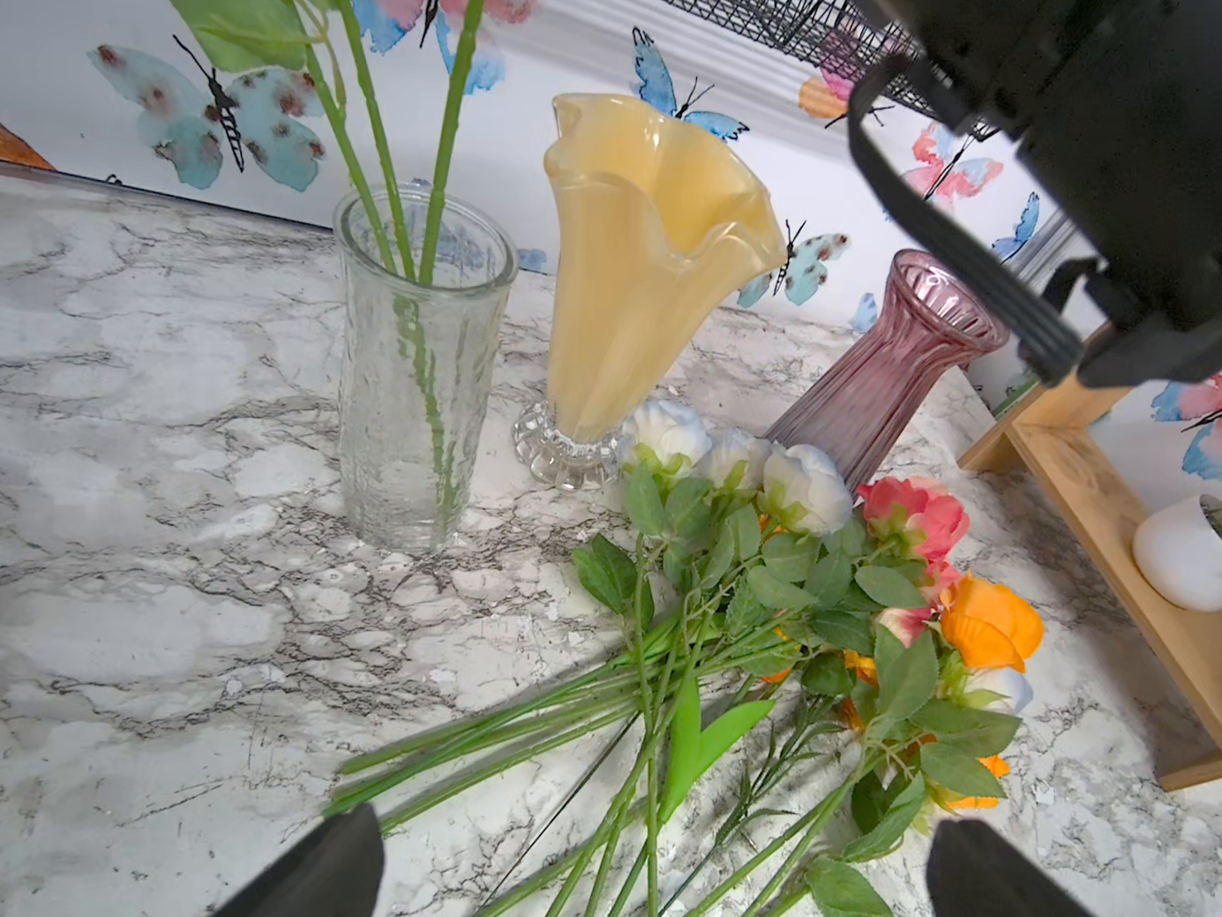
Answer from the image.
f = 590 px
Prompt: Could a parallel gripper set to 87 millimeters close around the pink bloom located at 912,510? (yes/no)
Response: Yes.

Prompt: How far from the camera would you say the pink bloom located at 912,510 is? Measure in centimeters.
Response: Somewhere near 47.1 centimeters.

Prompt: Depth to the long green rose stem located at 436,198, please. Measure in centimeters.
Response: It's about 27.1 centimeters away.

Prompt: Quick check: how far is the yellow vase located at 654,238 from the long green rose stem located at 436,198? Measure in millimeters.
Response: Just about 103 millimeters.

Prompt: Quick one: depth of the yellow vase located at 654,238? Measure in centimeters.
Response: About 29.5 centimeters.

